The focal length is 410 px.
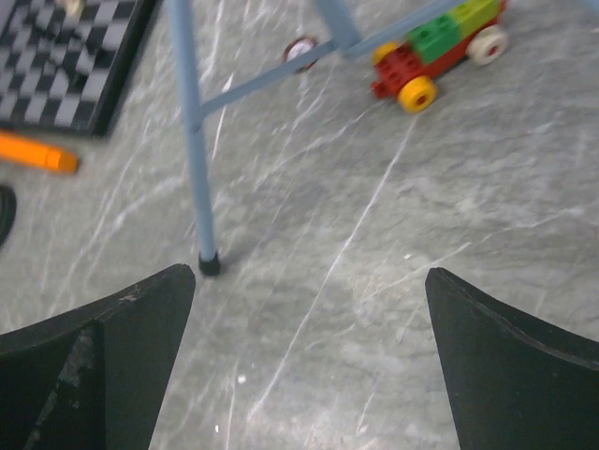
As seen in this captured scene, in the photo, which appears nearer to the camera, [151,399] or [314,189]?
[151,399]

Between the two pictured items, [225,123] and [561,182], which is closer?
[561,182]

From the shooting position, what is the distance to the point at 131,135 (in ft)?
1.611

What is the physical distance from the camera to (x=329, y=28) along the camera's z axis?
30.4cm

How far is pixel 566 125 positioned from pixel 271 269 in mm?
255

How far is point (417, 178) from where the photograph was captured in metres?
0.319

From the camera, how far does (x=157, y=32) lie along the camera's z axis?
0.522 metres

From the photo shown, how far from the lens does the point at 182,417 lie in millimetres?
361

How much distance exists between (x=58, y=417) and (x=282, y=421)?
270mm

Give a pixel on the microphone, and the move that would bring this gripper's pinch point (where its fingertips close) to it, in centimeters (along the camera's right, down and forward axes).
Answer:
[12, 147], offset (-37.4, -11.8, 39.3)

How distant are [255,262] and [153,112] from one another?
0.242 m

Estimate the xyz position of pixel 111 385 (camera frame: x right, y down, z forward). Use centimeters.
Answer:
(-4.4, 3.7, 9.7)

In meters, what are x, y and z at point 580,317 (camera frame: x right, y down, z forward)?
(0.179, 0.059, 0.247)

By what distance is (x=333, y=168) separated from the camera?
356 mm

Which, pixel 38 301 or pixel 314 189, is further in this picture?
pixel 38 301

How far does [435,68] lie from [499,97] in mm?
54

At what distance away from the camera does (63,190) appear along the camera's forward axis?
20.61 inches

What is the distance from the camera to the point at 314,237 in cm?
34.8
